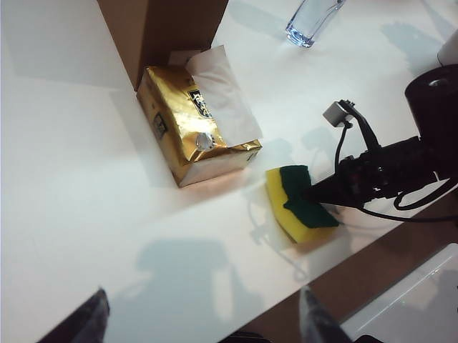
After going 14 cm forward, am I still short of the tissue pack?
Yes
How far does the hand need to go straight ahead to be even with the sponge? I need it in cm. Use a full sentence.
To be level with the sponge, the gripper must still advance 27.3 cm.
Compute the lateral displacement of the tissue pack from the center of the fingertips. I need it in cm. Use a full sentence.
Laterally, the tissue pack lies away from the gripper tips by 3.5 cm to the left.
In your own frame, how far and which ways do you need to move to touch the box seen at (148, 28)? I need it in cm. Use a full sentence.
The gripper-frame move from the fingertips to the box seen at (148, 28) is 8.4 cm to the left, 4.6 cm up and 30.4 cm forward.
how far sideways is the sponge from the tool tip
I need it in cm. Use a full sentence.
To line the gripper up with the sponge, it needs to move 9.6 cm to the right.
